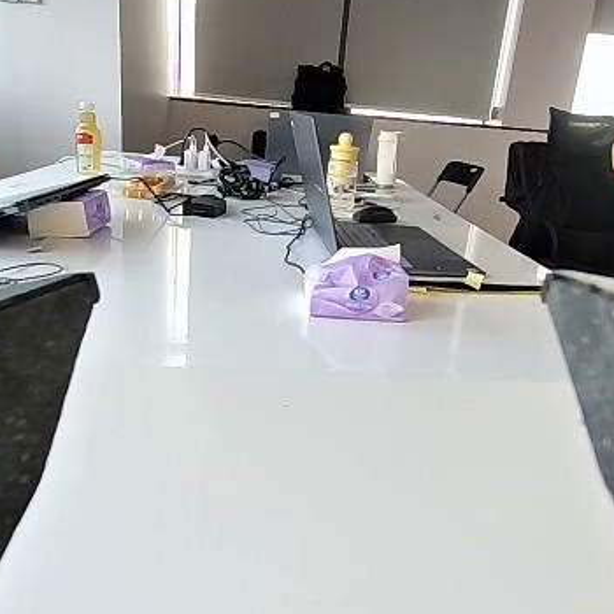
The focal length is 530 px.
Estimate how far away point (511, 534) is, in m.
0.326
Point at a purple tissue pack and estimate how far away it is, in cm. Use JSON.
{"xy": [358, 285], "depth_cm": 62.1}
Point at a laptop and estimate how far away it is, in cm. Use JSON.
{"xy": [428, 262], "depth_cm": 86.0}
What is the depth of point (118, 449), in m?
0.370
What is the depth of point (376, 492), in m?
0.351
